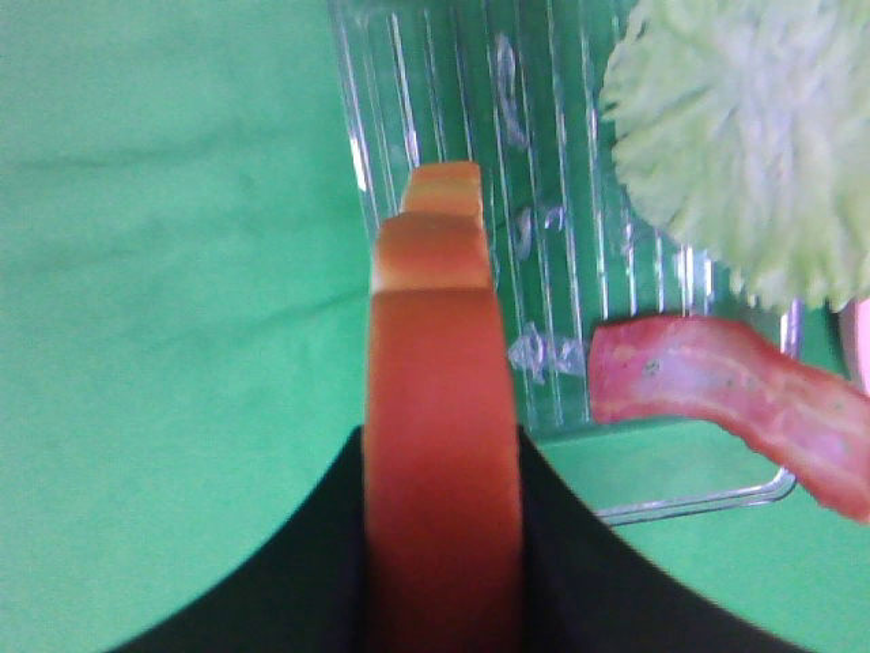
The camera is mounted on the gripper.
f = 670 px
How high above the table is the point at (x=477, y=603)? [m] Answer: 0.189 m
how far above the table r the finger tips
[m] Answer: 0.146 m
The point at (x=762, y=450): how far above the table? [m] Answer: 0.040 m
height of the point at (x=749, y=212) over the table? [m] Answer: 0.033 m
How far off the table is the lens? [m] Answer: 0.251 m
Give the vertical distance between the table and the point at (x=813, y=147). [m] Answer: 0.056 m
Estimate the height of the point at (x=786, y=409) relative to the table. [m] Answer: 0.051 m
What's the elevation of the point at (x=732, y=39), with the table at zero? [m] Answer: 0.032 m
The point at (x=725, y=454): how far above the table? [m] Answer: 0.029 m
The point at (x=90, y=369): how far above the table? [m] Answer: 0.000 m
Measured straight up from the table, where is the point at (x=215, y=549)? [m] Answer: 0.000 m
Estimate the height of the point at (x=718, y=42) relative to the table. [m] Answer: 0.028 m
